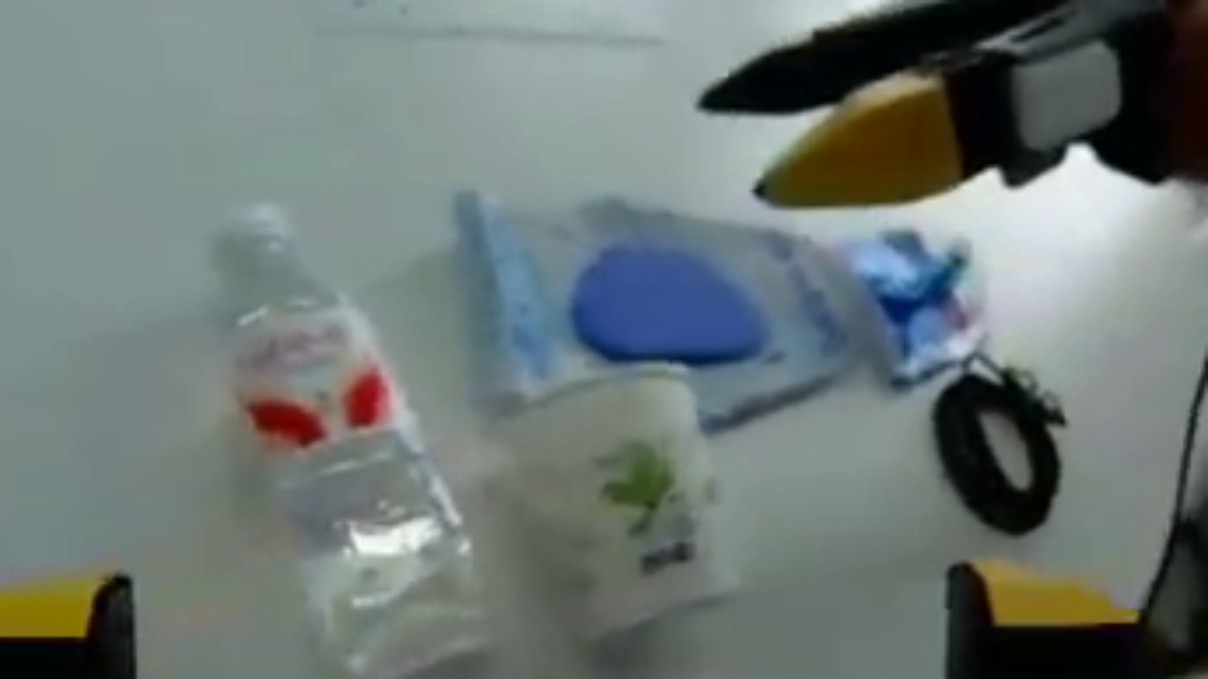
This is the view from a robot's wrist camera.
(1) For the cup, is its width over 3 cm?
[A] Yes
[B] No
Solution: A
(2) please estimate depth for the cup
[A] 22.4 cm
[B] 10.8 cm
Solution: A
